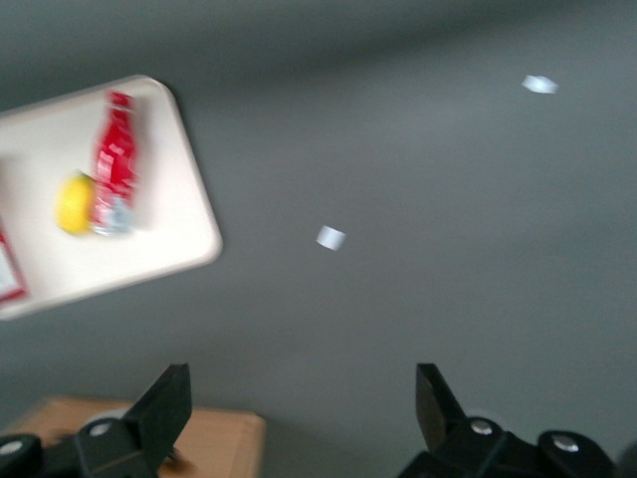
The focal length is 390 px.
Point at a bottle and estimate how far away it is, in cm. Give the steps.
Pixel: (115, 178)
Edges: (110, 234), (121, 92)
Size in pixels = √((121 - 110)² + (234 - 92)²) = 142 px
Actual size ≈ 19.2 cm
Depth = focal length × actual size / size in pixels = 390 × 19.2 / 142 = 52.7 cm
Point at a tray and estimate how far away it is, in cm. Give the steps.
Pixel: (50, 136)
Edges: (58, 97), (113, 288)
Size in pixels = √((113 - 58)² + (288 - 97)²) = 199 px
Actual size ≈ 27.3 cm
Depth = focal length × actual size / size in pixels = 390 × 27.3 / 199 = 53.5 cm
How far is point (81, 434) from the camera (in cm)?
9.5
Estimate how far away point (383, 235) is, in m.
0.580
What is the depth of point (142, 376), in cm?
60.2
